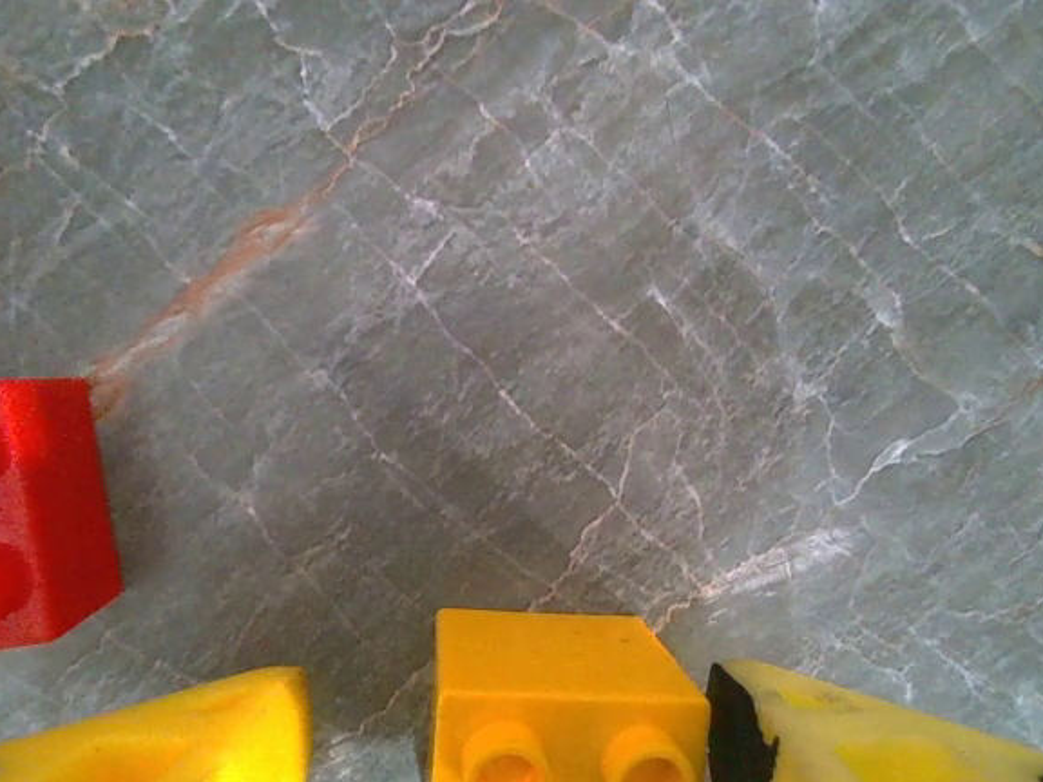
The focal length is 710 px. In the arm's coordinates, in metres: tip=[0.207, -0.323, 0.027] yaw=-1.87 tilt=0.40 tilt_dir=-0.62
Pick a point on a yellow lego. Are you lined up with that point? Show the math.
Yellow lego: at (560, 734)
Where the gripper would land: (501, 699)
Gap right in the picture ≈ 0.004 m
Gap up in the picture ≈ 0.002 m
Picture right, in the arm's axes = (cos(yaw), sin(yaw)) = (cos(-1.87), sin(-1.87)) = (-0.295, -0.956)
Picture up, in the arm's axes = (-sin(yaw), cos(yaw)) = (0.956, -0.295)
Move = gap right × picture right + gap up × picture up = 0.004 × (-0.295, -0.956) + 0.002 × (0.956, -0.295) = (0.001, -0.004) m
Target = tip + move = (0.207, -0.323) + (0.001, -0.004) = (0.208, -0.327) m
Length of the move = √(0.001² + (-0.004)²) = 0.004 m
Lined up (within 0.02 m)? 0.004 < 0.02, so yes
